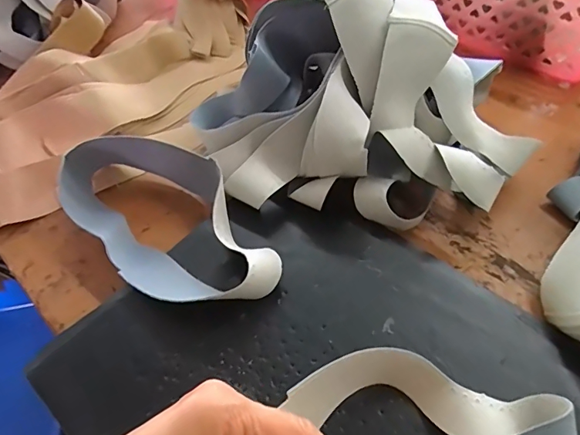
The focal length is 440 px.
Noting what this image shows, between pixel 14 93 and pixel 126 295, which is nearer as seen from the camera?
pixel 126 295

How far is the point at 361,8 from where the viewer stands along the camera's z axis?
409mm

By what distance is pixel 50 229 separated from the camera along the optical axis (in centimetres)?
47.8

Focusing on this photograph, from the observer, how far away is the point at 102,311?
1.292 ft

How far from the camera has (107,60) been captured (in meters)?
0.572

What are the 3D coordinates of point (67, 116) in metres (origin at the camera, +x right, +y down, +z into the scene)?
(-0.266, -0.121, 0.521)

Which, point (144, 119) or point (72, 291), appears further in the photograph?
point (144, 119)

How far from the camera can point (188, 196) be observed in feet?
1.634

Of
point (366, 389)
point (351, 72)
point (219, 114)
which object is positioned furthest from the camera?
point (219, 114)

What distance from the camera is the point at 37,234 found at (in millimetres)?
476

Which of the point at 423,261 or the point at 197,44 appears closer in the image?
the point at 423,261

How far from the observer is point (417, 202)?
41.4cm

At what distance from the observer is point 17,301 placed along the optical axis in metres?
1.143

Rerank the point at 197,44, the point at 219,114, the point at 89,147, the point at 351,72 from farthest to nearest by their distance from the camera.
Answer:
1. the point at 197,44
2. the point at 219,114
3. the point at 89,147
4. the point at 351,72

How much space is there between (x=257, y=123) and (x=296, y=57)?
0.378ft

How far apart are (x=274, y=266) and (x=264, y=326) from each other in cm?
5.2

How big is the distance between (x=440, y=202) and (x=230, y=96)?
10.74 inches

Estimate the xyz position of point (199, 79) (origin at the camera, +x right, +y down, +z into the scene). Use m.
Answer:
(-0.130, -0.198, 0.624)

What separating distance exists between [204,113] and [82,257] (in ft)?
0.708

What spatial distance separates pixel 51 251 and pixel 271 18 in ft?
1.154

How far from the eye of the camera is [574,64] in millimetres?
543

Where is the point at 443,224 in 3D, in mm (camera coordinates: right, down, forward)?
(159, 8, 451)

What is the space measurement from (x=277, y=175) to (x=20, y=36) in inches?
18.38
